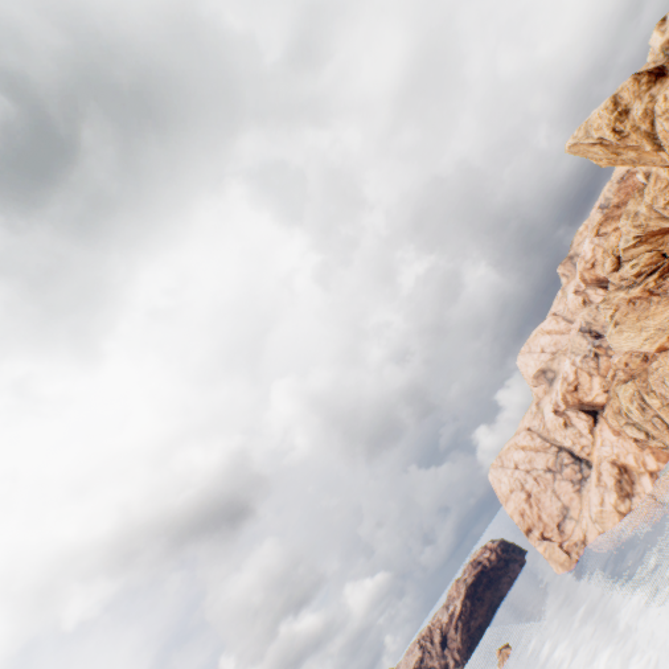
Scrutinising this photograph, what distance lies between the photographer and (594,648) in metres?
77.2

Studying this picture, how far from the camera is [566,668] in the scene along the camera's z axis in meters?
82.0

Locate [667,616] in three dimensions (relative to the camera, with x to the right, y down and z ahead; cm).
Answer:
(4542, 3848, 6371)

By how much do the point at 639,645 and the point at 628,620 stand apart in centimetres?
766

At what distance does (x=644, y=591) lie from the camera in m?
73.6

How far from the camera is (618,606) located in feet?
258

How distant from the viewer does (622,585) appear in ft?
270

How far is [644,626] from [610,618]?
1280cm

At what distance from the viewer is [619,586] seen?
83102 mm

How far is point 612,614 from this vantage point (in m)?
78.7

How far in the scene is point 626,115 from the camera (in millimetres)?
58294

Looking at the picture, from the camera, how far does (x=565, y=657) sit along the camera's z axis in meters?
85.3

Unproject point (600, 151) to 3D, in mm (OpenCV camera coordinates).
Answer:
(40541, -28728, 66430)

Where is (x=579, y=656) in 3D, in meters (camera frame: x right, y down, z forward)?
(42.32, 55.79, 80.23)
